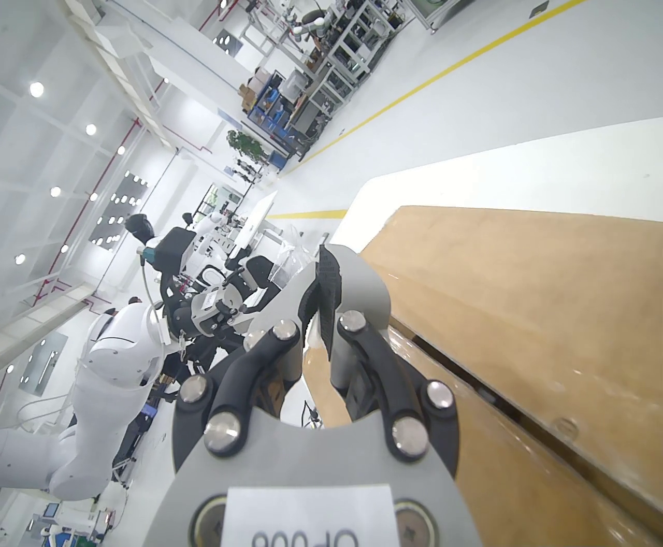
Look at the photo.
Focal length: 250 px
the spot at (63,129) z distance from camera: 419 cm
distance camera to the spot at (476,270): 17 cm
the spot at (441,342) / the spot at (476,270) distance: 6 cm
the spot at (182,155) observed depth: 651 cm
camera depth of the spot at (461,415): 14 cm
